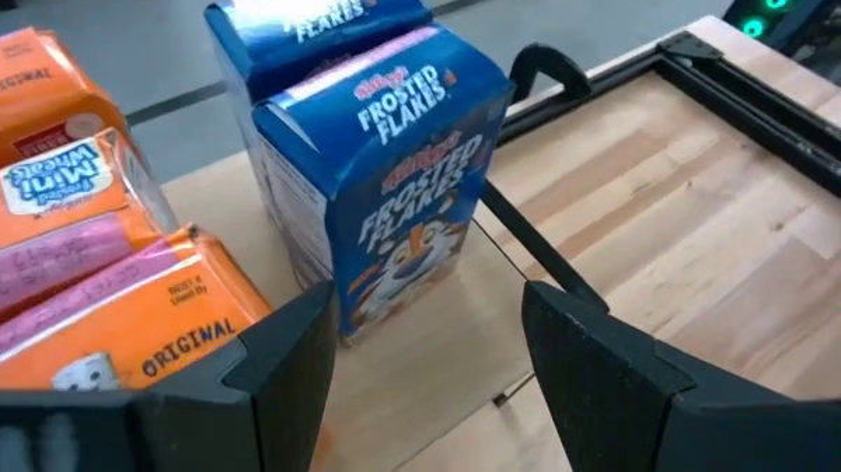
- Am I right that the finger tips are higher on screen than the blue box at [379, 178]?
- No.
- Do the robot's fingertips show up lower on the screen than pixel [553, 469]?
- No.
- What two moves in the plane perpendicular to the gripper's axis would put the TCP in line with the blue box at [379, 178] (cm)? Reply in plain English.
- To center the blue box at [379, 178] on the tool axis, the gripper moves 1.5 centimeters left and 2.4 centimeters up.
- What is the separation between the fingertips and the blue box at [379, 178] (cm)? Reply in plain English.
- Right now, the blue box at [379, 178] is 3.9 centimeters from the gripper tips.
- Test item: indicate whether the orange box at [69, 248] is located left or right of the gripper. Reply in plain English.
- In this image, the orange box at [69, 248] sits on the gripper's left.
